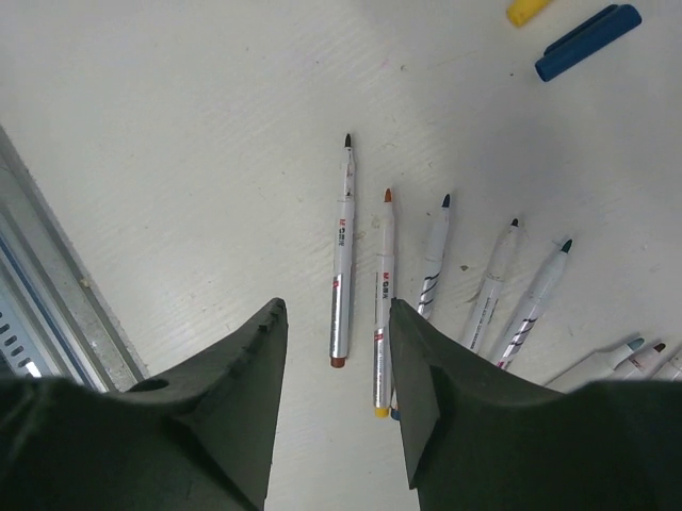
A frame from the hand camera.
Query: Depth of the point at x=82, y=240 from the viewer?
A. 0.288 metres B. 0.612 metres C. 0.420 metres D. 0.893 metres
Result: A. 0.288 metres
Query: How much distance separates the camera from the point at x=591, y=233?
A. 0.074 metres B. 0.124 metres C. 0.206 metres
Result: C. 0.206 metres
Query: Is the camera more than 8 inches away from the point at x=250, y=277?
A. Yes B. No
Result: A. Yes
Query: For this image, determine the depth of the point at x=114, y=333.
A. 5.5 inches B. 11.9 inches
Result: B. 11.9 inches
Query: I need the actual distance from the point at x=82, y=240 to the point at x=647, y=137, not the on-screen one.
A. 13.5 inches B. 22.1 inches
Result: A. 13.5 inches
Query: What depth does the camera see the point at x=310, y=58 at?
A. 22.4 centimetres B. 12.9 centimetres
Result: A. 22.4 centimetres
